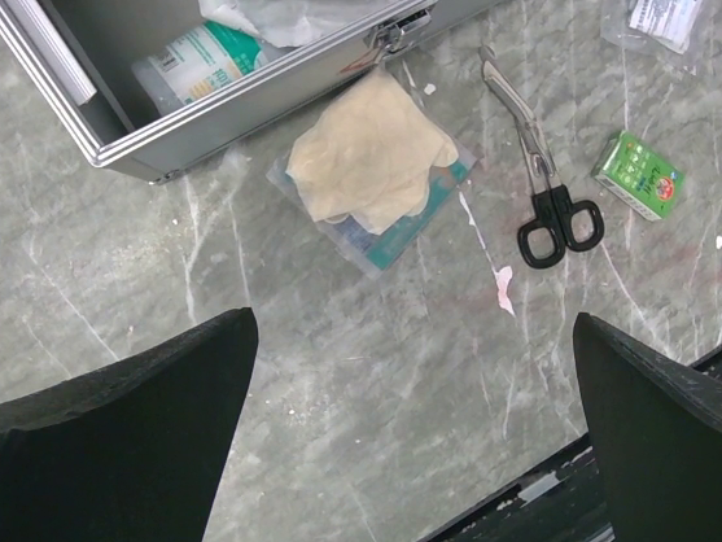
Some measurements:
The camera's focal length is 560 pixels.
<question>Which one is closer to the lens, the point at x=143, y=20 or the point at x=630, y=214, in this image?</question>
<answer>the point at x=143, y=20</answer>
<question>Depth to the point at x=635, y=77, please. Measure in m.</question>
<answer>0.357 m</answer>
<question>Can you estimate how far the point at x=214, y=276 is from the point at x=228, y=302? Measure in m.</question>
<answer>0.016 m</answer>
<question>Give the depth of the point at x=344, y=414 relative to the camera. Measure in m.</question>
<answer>0.343 m</answer>
